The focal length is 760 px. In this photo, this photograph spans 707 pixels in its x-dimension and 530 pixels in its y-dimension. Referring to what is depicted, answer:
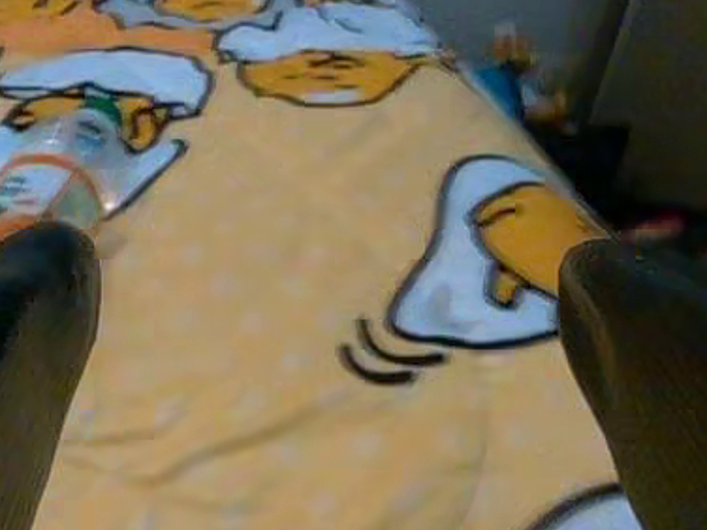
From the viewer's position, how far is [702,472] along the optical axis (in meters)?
0.078

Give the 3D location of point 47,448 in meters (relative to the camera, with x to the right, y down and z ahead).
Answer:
(-0.034, 0.021, 0.085)

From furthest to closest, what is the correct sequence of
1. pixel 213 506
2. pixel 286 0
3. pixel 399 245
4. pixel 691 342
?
pixel 286 0 > pixel 399 245 > pixel 213 506 > pixel 691 342

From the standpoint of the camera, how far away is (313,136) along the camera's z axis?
0.445 metres

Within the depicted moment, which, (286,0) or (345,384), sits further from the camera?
(286,0)

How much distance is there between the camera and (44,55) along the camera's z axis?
50.3 cm

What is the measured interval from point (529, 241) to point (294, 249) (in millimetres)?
117

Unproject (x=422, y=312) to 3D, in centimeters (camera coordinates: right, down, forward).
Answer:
(2.8, 2.0, 33.5)

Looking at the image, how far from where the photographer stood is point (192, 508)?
0.255m

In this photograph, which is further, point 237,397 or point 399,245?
point 399,245

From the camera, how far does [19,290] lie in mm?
74

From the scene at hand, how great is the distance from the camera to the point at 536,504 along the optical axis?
0.913 feet

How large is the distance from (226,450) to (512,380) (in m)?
0.116

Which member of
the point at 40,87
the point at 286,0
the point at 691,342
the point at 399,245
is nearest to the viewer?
the point at 691,342

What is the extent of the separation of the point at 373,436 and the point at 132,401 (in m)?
0.088

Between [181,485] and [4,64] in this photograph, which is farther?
[4,64]

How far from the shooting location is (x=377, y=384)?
0.992 ft

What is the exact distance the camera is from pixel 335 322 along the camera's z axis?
32.4 centimetres

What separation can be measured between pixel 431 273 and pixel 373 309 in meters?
0.039

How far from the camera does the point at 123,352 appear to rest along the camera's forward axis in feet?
0.967

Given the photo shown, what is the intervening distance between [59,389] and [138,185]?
308 millimetres

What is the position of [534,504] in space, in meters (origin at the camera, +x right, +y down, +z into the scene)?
(0.061, 0.081, 0.278)

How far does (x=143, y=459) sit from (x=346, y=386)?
0.081 metres
